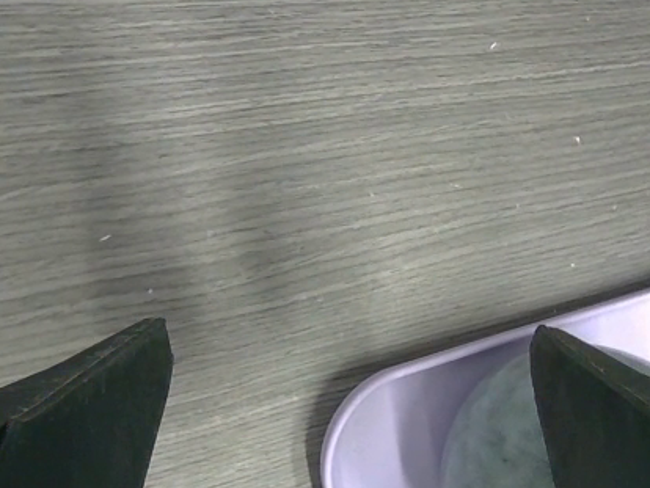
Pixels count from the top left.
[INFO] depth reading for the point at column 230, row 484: 8 inches.
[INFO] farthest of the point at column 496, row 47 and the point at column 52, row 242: The point at column 496, row 47.
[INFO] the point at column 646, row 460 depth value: 3 inches.
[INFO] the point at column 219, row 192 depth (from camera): 8 inches.
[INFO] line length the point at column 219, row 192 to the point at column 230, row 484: 4 inches.
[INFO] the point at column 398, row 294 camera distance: 9 inches.
